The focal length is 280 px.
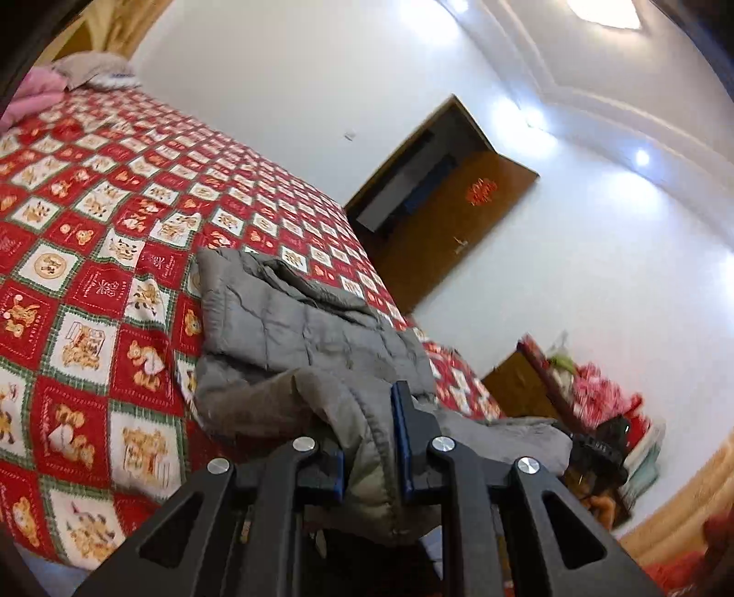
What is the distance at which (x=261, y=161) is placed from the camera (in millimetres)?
1188

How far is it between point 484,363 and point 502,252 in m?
1.004

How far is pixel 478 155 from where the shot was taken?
265.7cm

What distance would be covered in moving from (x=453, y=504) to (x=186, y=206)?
628 millimetres

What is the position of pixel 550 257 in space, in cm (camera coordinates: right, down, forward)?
(143.1, -47.3, 187.8)

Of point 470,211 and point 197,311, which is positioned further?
point 470,211

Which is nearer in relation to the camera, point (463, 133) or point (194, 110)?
point (194, 110)

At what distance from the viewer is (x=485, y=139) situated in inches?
97.78

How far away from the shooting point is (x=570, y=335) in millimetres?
1577

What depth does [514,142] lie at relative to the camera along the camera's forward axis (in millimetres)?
2538

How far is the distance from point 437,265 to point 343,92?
1.855 metres

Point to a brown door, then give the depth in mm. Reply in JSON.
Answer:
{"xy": [441, 216], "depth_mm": 2797}

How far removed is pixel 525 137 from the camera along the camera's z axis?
2.428 metres

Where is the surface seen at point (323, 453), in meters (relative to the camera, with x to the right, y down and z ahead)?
(-0.015, 0.042, 0.080)

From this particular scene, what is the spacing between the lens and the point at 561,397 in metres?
1.094

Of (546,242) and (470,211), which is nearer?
(546,242)

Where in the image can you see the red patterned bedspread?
[92, 193]

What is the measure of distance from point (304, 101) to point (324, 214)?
1511 millimetres

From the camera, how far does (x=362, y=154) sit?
229.9 centimetres

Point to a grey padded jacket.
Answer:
(294, 322)
